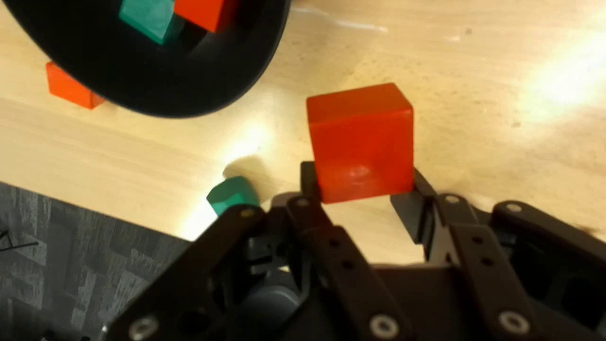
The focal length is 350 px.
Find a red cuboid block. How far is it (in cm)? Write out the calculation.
Location: (362, 147)
Edges: (356, 89), (372, 197)
Apparent span = √((372 - 356)² + (197 - 89)²) = 109 px
Actual span ≈ 4.3 cm
Distance = focal length · actual span / apparent span = 350 · 4.3 / 109 = 13.8 cm
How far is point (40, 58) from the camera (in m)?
0.291
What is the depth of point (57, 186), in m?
0.389
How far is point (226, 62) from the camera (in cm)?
22.6
